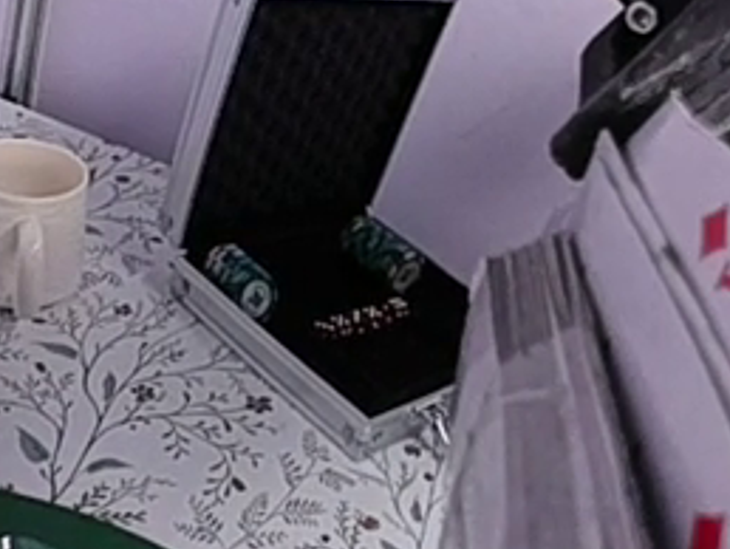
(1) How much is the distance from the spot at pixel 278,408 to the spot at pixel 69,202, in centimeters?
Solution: Somewhere around 19.2cm.
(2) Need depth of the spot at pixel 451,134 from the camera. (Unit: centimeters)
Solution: Estimated at 84.4cm.
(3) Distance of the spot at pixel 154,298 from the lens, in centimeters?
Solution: The camera is 68.9cm from the spot at pixel 154,298.
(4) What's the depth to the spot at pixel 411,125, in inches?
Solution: 33.6in or so.
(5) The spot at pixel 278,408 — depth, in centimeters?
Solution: It's 62.3cm away.
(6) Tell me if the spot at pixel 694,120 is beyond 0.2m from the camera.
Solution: nope
